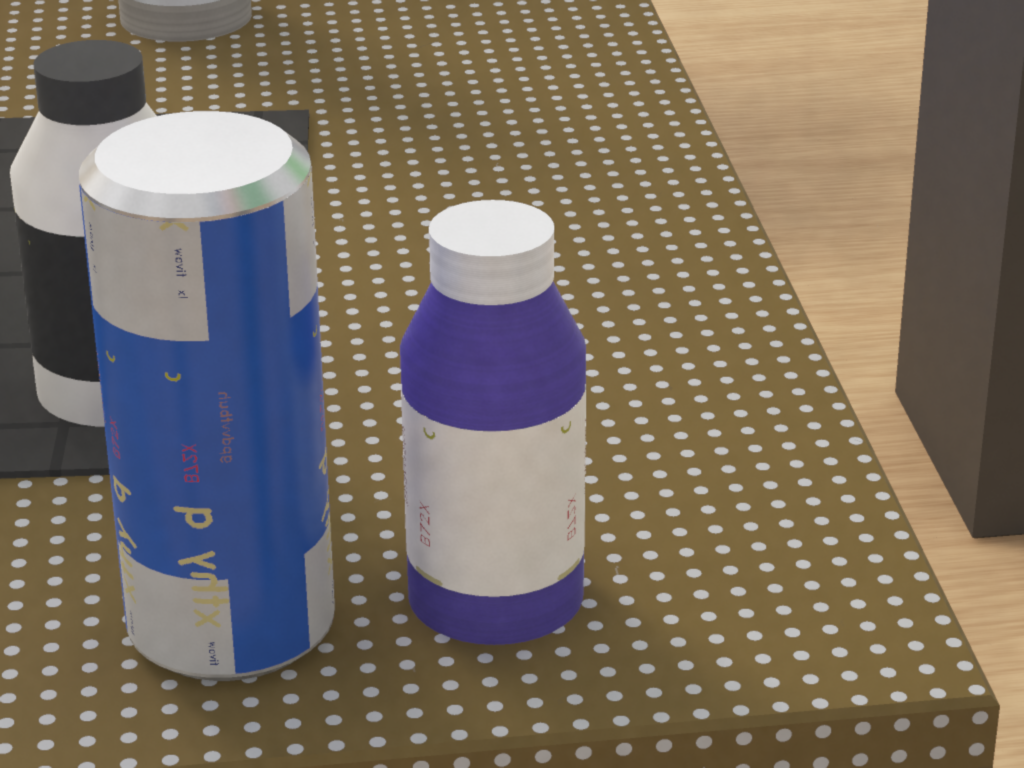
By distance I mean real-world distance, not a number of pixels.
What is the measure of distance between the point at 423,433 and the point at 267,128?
0.084 meters

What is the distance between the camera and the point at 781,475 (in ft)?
2.237

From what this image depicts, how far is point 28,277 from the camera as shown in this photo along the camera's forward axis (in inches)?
27.18

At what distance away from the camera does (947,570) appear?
6.598 ft

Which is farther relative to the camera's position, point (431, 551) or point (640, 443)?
point (640, 443)

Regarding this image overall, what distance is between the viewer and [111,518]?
26.18 inches

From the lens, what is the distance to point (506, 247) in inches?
22.46

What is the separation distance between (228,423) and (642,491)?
155 mm

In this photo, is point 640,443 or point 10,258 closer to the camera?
point 640,443

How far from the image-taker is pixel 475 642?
61.4 centimetres

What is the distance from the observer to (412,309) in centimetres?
76.8

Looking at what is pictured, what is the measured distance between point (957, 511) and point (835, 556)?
1473 mm

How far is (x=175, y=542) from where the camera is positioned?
22.71 inches

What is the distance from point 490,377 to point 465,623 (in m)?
0.072

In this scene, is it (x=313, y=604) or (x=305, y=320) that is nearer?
(x=305, y=320)

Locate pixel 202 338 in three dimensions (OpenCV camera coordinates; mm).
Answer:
(-70, -10, 548)

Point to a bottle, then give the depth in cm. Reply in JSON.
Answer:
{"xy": [494, 432], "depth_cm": 58.2}

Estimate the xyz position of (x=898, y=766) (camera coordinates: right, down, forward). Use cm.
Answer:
(9.6, 9.5, 59.9)
